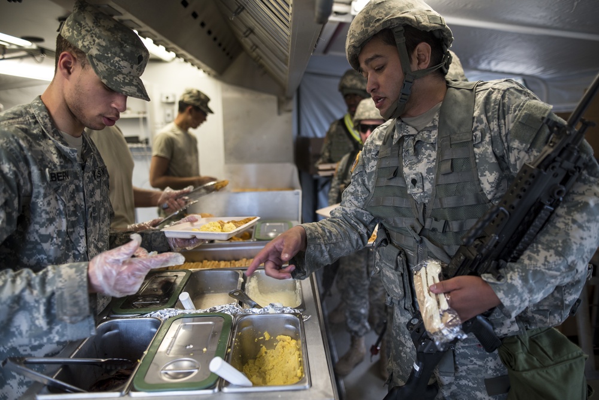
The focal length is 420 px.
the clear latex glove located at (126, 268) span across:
0.11m
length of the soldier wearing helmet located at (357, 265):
1.39m
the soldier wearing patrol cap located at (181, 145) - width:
0.46m
